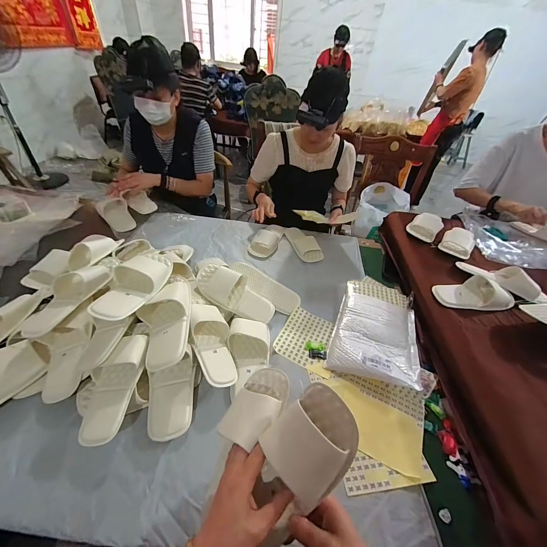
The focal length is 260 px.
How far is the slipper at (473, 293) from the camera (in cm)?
71.2
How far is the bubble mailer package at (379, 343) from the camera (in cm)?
72.6
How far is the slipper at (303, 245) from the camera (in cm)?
100.6
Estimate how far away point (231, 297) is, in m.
0.679
